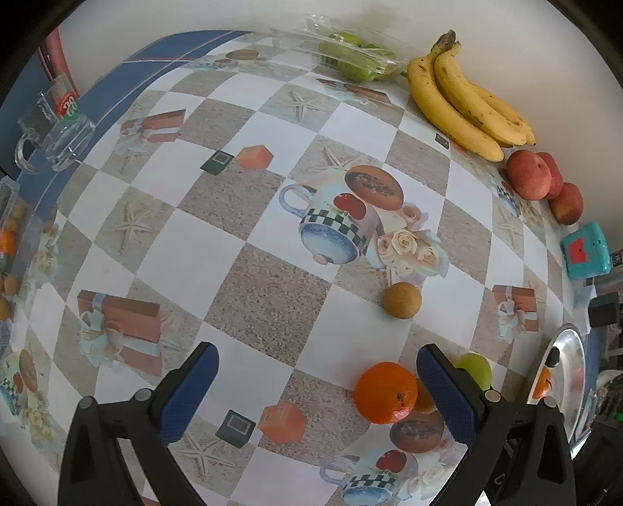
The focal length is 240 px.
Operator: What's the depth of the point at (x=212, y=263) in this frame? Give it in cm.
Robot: About 15.5 cm.
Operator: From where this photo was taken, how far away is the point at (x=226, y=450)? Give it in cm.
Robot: About 12.2 cm.
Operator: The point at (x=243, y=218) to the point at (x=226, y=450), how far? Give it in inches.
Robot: About 6.6 in.
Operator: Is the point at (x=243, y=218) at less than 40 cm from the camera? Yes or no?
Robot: Yes.
